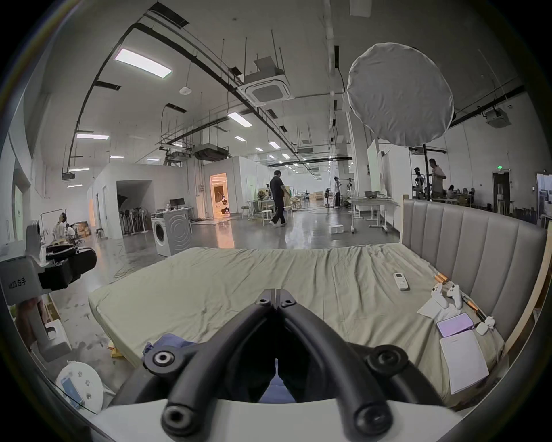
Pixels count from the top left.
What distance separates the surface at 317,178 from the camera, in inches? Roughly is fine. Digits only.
287
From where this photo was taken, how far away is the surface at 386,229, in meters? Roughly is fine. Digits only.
3.02
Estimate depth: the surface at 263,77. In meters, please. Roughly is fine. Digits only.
2.44
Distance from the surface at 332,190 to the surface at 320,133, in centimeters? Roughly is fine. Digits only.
295
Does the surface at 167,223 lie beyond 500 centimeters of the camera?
nope
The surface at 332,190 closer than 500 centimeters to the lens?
nope
